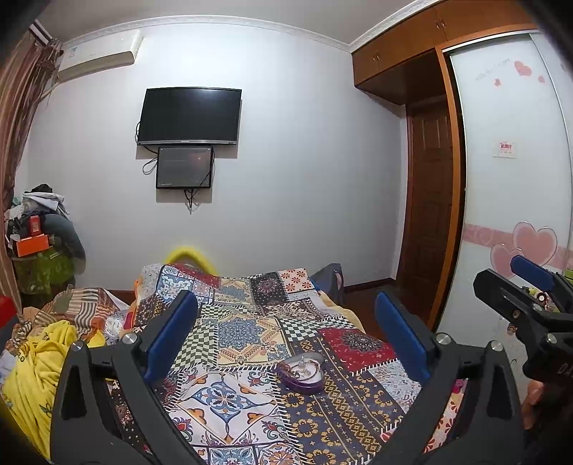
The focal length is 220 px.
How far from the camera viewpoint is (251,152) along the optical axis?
5.041 feet

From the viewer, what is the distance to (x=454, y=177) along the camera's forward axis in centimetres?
95.5

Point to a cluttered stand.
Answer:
(39, 250)

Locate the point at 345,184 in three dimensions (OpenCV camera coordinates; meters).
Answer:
(0.512, -0.411, 1.852)

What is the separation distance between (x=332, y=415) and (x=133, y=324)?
641 millimetres

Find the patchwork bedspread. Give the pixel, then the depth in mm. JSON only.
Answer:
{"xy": [229, 358], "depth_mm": 425}

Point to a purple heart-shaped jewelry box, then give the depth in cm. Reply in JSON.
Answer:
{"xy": [302, 372], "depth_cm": 37.1}

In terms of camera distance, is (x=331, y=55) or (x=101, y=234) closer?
(x=101, y=234)

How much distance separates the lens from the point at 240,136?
58.48 inches

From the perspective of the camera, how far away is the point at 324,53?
61.54 inches

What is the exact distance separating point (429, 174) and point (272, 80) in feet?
5.395

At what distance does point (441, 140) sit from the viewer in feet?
5.098

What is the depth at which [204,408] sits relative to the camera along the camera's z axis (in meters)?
0.244

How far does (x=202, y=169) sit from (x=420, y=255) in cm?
205.6

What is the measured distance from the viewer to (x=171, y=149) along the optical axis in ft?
4.150

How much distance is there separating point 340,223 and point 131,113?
1960 millimetres

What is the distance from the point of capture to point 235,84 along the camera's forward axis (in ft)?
4.544

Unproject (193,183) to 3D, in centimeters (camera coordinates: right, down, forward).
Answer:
(-63.4, -31.8, 136.4)

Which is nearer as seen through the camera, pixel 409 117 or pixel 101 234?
pixel 101 234
